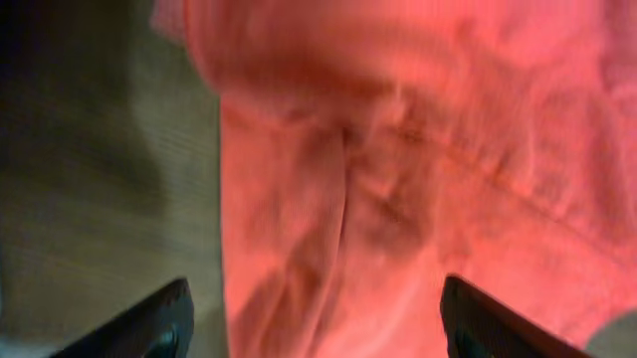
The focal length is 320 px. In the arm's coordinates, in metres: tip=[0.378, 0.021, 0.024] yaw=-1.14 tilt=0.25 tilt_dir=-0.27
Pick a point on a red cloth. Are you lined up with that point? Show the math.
Red cloth: pixel (430, 117)
Spot straight below the gripper: (302, 241)
Error right in the picture ≈ 0.050 m
Error up in the picture ≈ 0.049 m
Picture right, in the arm's axes = (cos(yaw), sin(yaw)) = (cos(-1.14), sin(-1.14)) = (0.418, -0.909)
Picture up, in the arm's axes = (-sin(yaw), cos(yaw)) = (0.909, 0.418)
Move = error right × picture right + error up × picture up = 0.050 × (0.418, -0.909) + 0.049 × (0.909, 0.418) = (0.065, -0.025) m
Target = tip + move = (0.378, 0.021) + (0.065, -0.025) = (0.443, -0.004) m
Length of the move = √(0.065² + (-0.025)²) = 0.070 m
Lined up (within 0.02 m)? 0.070 ≥ 0.02, so no
